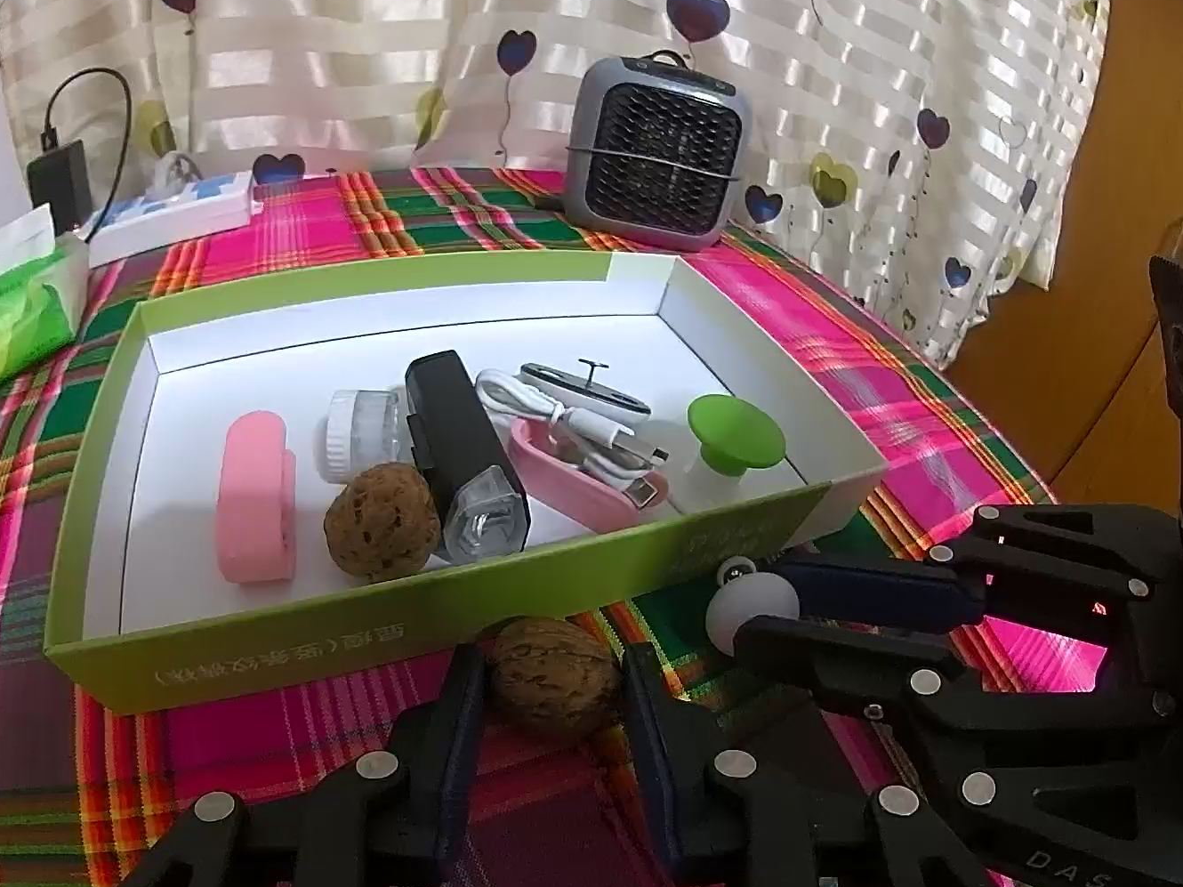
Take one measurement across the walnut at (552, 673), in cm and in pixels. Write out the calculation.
Physical size ≈ 2.6 cm
Edge pixels: (552, 617), (552, 736)
Size in pixels = 736 − 617 = 119 px
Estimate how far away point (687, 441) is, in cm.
20.2
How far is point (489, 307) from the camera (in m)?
0.223
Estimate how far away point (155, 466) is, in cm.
14.8
